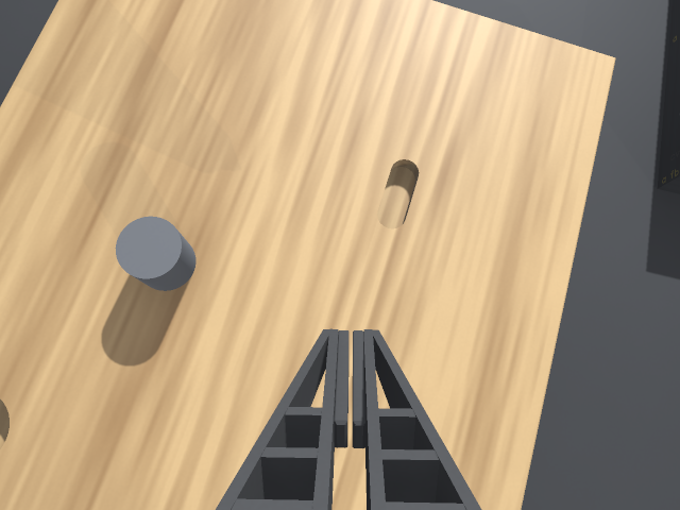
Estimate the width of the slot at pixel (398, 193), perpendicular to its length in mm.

8

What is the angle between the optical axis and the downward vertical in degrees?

14

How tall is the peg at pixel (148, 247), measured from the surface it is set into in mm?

17

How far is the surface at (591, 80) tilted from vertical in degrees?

90

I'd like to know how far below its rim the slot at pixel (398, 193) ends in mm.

5

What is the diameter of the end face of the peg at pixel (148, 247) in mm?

16

